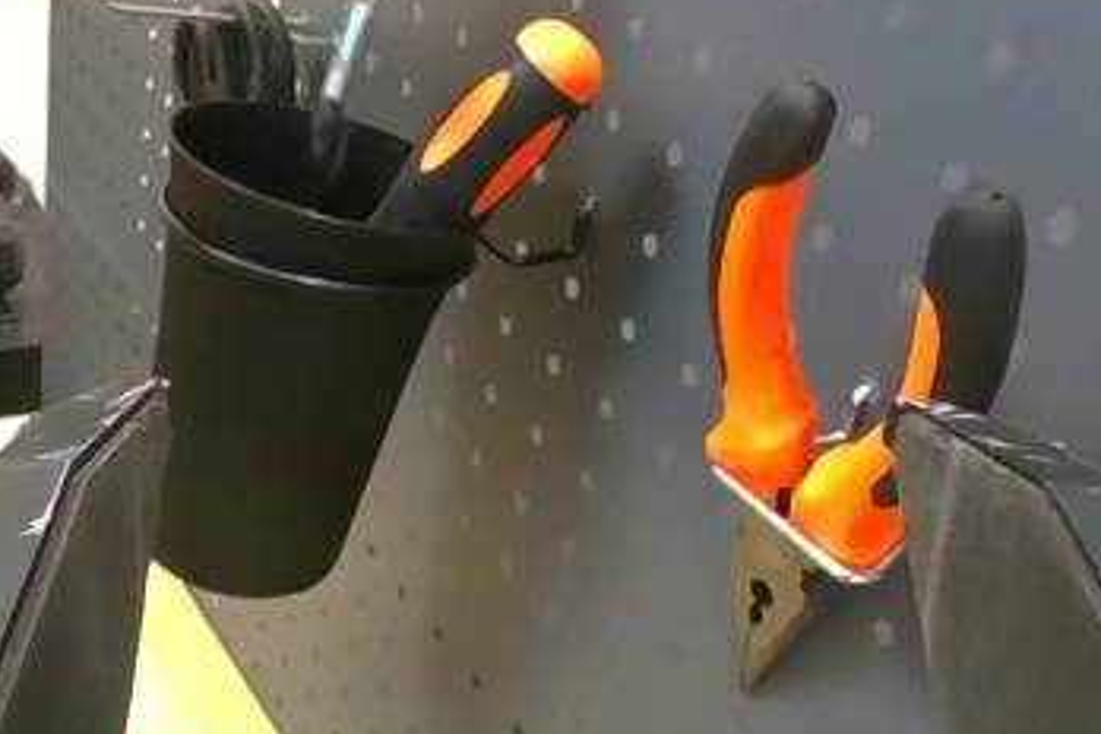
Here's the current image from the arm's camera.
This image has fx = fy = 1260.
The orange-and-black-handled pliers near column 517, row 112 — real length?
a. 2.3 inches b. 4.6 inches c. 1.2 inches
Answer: a
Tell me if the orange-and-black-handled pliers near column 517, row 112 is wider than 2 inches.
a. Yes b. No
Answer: b
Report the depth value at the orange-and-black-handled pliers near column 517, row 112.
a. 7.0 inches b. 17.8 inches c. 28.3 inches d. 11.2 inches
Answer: d
